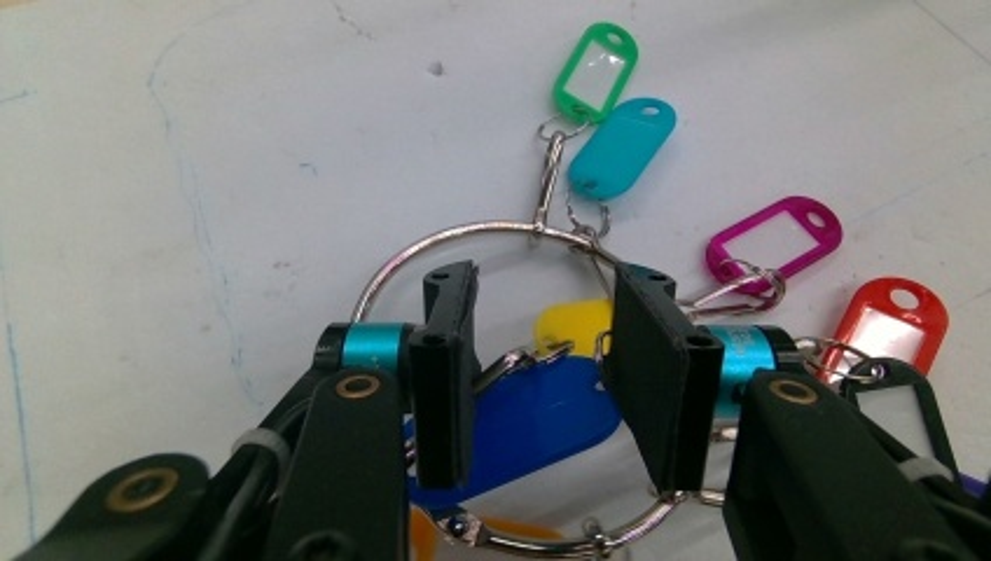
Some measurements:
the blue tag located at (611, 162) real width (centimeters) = 2.0
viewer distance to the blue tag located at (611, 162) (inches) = 6.3
